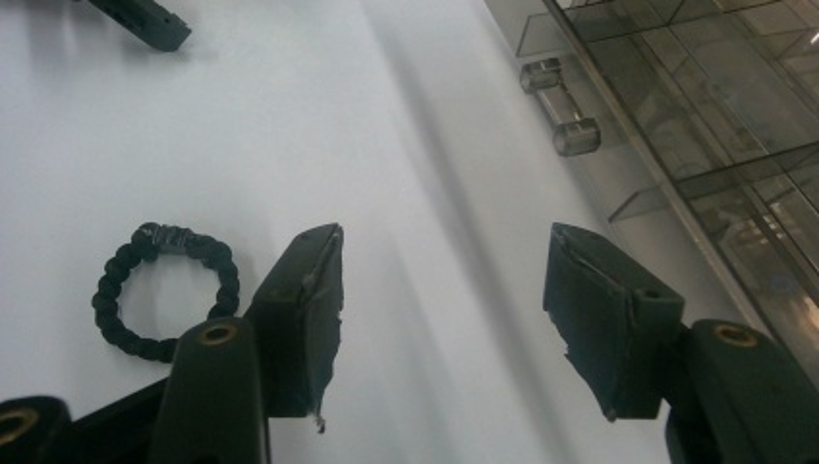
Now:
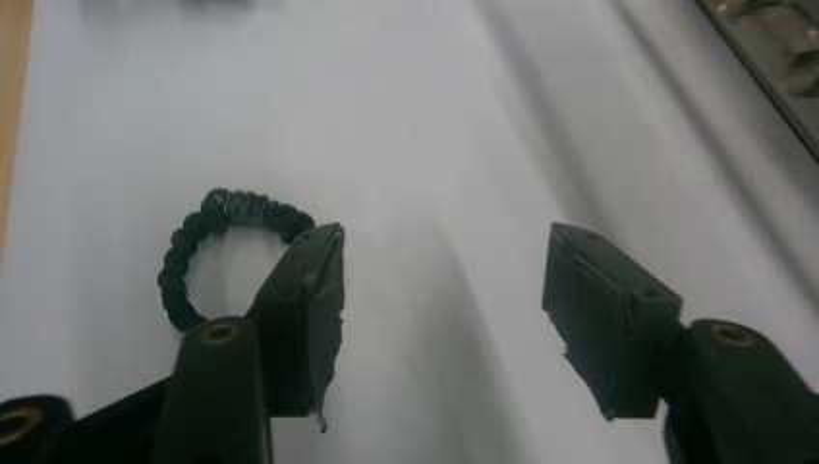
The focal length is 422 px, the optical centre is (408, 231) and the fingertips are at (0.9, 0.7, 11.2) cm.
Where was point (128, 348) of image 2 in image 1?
[65, 362]
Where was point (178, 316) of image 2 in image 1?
[111, 332]
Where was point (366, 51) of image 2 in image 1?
[286, 98]
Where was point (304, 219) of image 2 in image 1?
[221, 247]
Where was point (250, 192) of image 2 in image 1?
[174, 225]
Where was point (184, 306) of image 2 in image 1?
[117, 324]
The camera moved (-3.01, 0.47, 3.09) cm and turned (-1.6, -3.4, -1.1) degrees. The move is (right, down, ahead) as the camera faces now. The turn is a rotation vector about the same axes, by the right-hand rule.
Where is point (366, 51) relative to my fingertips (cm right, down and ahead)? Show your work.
Same point in image 1: (286, 98)
Lens distortion: small
Corrected for the turn = (286, 98) rotated by (1.6, 3.4, 1.1) degrees = (314, 85)
Shift in x = 314 - 366 = -52 px
Pixels from centre = 314 - 408 = -94 px
Depth = (focal length · move right - pixels from centre · move ahead) / shift = (422 · (-3.01) - (-94) · 3.09) / (-52) = (-1270.22 - (-290.46)) / (-52) = -979.76 / (-52) = 18.8 cm
Right of the camera = (x - centre x) · depth / focal length = (366 - 408) · 18.8 / 422 = -1.9 cm
Down from the camera = (y - centre y) · depth / focal length = (51 - 231) · 18.8 / 422 = -8.0 cm
Offset = (right, down, depth) - fingertips = (-1.9, -8.0, 18.8) - (0.9, 0.7, 11.2) = (-2.8, -8.7, 7.6) cm
Between the fingers? no
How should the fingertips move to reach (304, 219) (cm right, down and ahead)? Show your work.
Same point in image 1: (221, 247)
Lens distortion: small
Corrected for the turn = (221, 247) rotated by (1.6, 3.4, 1.1) degrees = (250, 232)
Shift in x = 250 - 304 = -54 px
Pixels from centre = 250 - 408 = -158 px
Depth = (focal length · move right - pixels from centre · move ahead) / shift = (422 · (-3.01) - (-158) · 3.09) / (-54) = (-1270.22 - (-488.22)) / (-54) = -782 / (-54) = 14.5 cm
Right of the camera = (x - centre x) · depth / focal length = (304 - 408) · 14.5 / 422 = -3.6 cm
Down from the camera = (y - centre y) · depth / focal length = (219 - 231) · 14.5 / 422 = -0.4 cm
Offset = (right, down, depth) - fingertips = (-3.6, -0.4, 14.5) - (0.9, 0.7, 11.2) = (-4.5, -1.1, 3.3) cm
Between the fingers? no
